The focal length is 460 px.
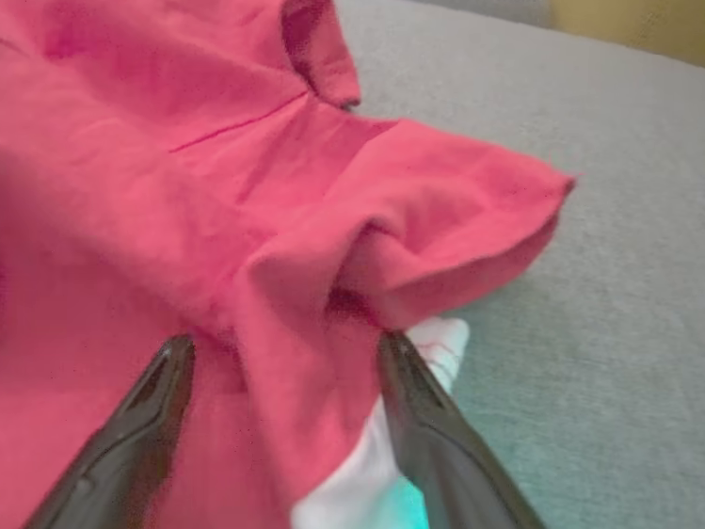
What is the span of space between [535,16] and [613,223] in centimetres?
43.7

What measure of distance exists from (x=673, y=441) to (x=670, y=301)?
0.053 metres

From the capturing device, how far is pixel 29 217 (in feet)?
0.280

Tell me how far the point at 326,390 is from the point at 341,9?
0.253m

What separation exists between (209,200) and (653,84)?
0.297 meters

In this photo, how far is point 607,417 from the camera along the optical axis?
13.6cm

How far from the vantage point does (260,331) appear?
0.086 meters

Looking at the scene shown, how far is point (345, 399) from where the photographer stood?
9.6 centimetres

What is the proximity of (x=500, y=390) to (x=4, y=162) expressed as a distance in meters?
0.131

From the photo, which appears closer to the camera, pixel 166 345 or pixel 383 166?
pixel 166 345

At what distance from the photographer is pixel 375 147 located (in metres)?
0.154

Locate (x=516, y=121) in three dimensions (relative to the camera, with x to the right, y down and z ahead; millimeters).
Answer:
(71, -63, 226)

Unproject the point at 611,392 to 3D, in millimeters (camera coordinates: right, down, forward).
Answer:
(74, 37, 142)

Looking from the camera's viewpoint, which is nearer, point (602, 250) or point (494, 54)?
point (602, 250)

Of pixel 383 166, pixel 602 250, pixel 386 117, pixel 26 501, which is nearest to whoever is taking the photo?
pixel 26 501

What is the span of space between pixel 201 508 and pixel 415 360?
52 mm

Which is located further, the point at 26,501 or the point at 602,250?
the point at 602,250

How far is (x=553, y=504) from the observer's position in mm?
118

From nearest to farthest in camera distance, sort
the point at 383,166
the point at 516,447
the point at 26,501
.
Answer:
1. the point at 26,501
2. the point at 516,447
3. the point at 383,166

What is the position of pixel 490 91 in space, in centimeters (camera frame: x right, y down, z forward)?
(6.4, -8.1, 24.0)

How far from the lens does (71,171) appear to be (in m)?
0.091

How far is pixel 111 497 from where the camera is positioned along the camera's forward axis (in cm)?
6.1

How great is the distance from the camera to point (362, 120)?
6.54 inches
